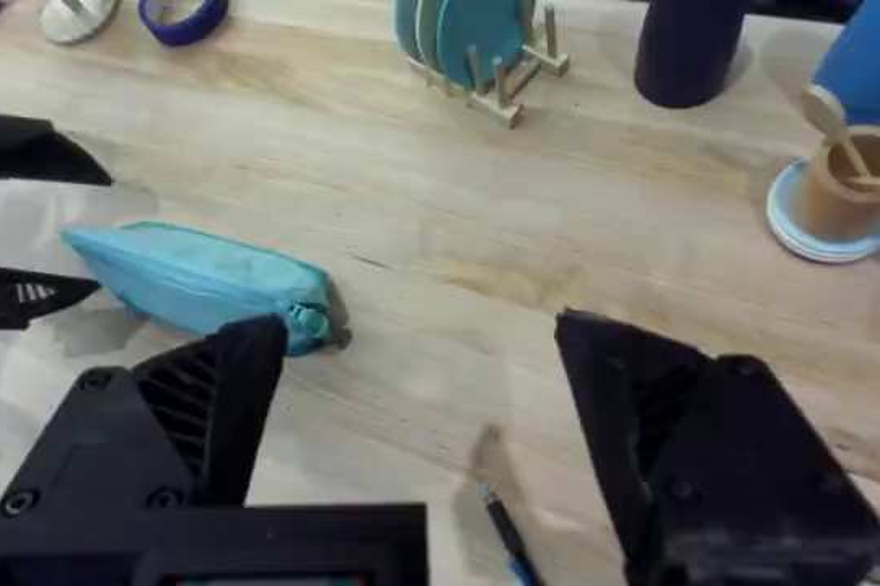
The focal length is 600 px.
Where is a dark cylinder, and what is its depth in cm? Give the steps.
Position in the image: (690, 48)
Edge pixels: (641, 34), (731, 61)
Apparent size = sqrt((731 - 641)**2 + (61 - 34)**2) = 94 px
Physical size ~ 7.3 cm
Depth = focal length * physical size / apparent size = 600 * 7.3 / 94 = 46.6 cm
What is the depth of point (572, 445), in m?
0.423
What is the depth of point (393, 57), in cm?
58.9
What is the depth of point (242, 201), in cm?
56.7
